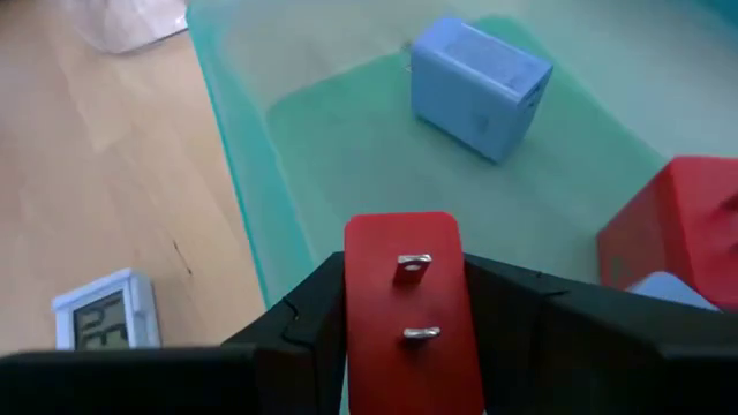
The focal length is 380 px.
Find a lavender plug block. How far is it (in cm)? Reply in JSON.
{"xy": [479, 84], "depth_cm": 15.4}
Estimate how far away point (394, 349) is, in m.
0.08
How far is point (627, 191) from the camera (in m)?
0.17
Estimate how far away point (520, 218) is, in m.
0.17
